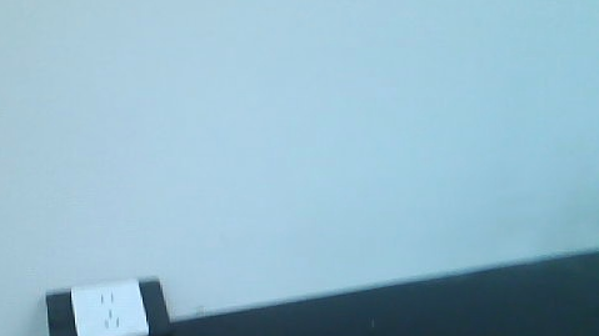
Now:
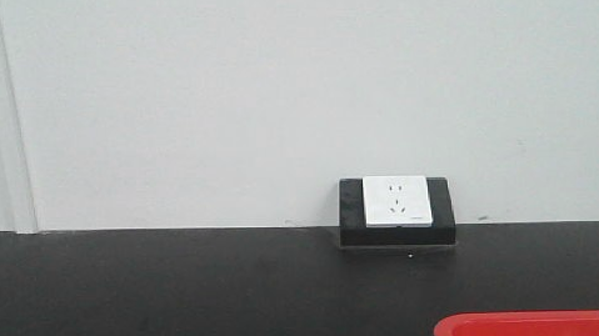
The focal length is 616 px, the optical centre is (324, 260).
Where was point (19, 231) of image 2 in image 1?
out of view
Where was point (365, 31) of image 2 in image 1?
[56, 150]
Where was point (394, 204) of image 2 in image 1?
[108, 316]
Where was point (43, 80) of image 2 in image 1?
out of view
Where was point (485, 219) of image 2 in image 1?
[202, 309]
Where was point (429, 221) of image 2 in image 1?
[145, 330]
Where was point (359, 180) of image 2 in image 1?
[67, 293]
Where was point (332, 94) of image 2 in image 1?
[25, 211]
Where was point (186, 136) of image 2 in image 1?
out of view
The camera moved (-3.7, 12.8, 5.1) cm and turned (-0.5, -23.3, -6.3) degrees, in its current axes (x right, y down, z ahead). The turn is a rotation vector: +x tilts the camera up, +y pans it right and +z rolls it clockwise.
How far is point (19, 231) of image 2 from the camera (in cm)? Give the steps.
In image 1: out of view, so can't triangulate
Estimated depth ≈ 86.7 cm
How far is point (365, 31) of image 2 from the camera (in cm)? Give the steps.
In image 1: (56, 150)
Lens distortion: small
Without the rotation = (56, 150) rotated by (0.5, 23.3, 6.3) degrees = (334, 140)
Disparity in y = 140 - 31 = 109 px
Pixels from centre = 140 - 260 = -120 px
Depth = (focal length · move down - pixels from centre · move ahead) / disparity = (616 · 12.8 - (-120) · 5.1) / 109 = (7884.8 - (-612)) / 109 = 8496.8 / 109 = 78.0 cm
